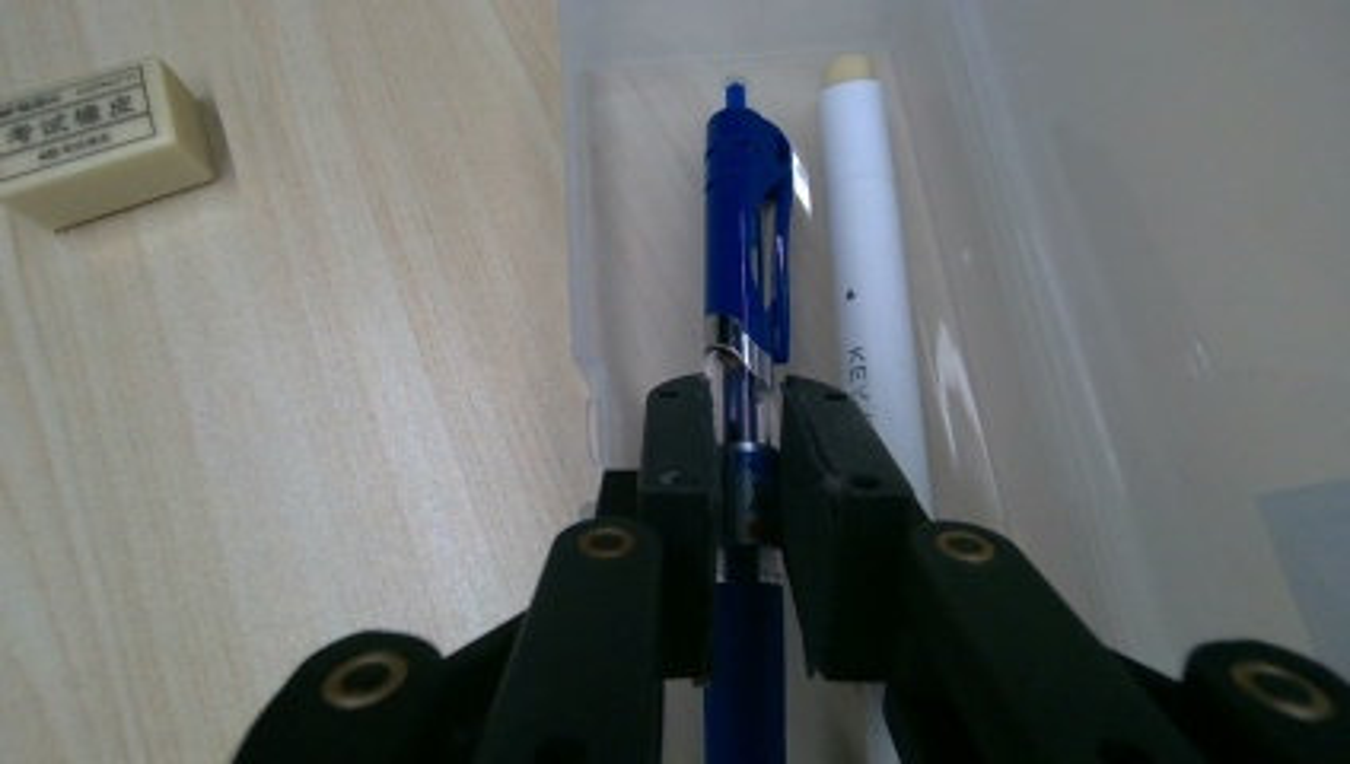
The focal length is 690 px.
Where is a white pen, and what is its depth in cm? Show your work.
Location: (867, 240)
Edge pixels: (837, 289), (906, 281)
Size in the image = √((906 - 837)² + (289 - 281)²) = 69 px
True size ≈ 1.2 cm
Distance from the camera = focal length · true size / size in the image = 690 · 1.2 / 69 = 12.0 cm
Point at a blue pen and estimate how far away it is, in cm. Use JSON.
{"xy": [749, 205], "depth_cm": 10.4}
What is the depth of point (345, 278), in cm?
13.0
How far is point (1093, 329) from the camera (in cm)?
12.8
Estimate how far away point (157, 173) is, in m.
0.129
